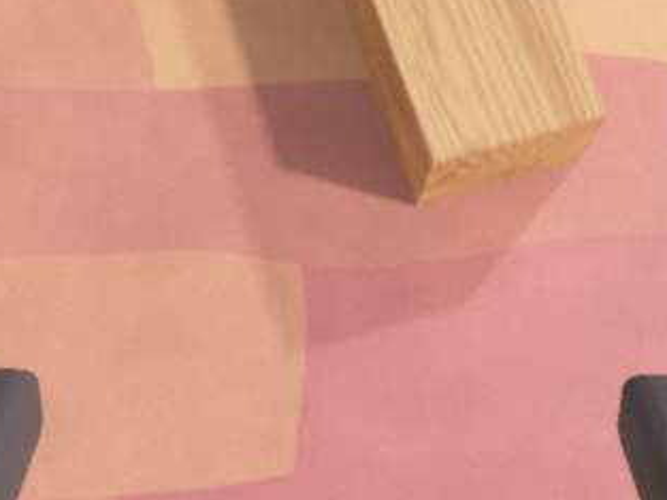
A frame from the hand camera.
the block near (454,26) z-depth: 326 mm
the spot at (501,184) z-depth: 346 mm
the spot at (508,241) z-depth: 340 mm
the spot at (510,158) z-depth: 328 mm
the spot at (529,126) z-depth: 318 mm
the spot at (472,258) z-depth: 338 mm
